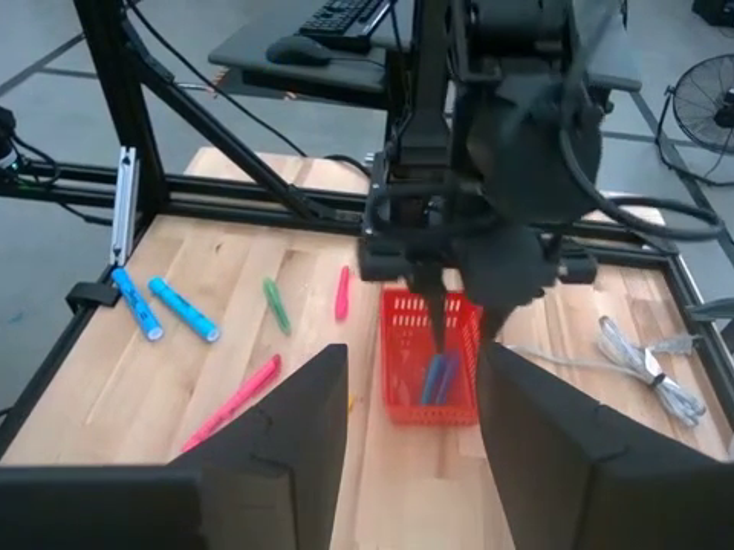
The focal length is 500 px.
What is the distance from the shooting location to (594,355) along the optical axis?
22.89 inches

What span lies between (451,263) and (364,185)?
45.1 cm

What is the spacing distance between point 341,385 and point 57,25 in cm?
413.5

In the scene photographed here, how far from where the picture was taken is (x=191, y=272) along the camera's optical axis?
640mm

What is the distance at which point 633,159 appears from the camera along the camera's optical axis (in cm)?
255.3

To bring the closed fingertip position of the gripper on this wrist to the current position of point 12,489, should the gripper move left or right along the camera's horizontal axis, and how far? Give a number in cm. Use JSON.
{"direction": "left", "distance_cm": 3.6}

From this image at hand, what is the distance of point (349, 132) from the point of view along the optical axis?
2396 millimetres

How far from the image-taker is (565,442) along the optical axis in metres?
0.067

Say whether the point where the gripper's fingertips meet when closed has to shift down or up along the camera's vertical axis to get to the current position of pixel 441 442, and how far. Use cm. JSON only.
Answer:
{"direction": "down", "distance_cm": 14.9}

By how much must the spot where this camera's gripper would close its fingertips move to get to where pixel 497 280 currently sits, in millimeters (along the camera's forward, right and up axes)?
(209, 73, 16)

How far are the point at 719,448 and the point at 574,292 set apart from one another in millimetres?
233

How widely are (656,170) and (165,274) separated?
259.4 cm

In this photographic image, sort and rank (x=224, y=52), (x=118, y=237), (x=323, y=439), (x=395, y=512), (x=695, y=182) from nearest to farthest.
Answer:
1. (x=323, y=439)
2. (x=395, y=512)
3. (x=118, y=237)
4. (x=224, y=52)
5. (x=695, y=182)

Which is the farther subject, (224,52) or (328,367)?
(224,52)

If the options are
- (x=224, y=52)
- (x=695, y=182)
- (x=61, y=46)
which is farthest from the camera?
(x=61, y=46)

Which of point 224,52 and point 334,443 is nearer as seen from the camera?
point 334,443

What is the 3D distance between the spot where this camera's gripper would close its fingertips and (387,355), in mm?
442

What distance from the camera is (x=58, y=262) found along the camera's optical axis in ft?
5.766

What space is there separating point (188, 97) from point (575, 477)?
0.628m

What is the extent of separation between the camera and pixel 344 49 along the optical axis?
99.0cm

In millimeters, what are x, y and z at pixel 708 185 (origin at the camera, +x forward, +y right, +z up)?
(2419, 1687, 442)

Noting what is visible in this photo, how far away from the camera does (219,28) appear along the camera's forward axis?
3.326 meters

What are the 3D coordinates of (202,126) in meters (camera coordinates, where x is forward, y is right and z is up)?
(0.605, -0.201, 0.182)

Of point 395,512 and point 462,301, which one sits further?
point 462,301

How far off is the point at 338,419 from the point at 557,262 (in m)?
0.272

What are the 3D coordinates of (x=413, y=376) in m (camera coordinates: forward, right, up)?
(0.545, 0.051, -0.112)

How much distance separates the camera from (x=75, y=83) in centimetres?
272.6
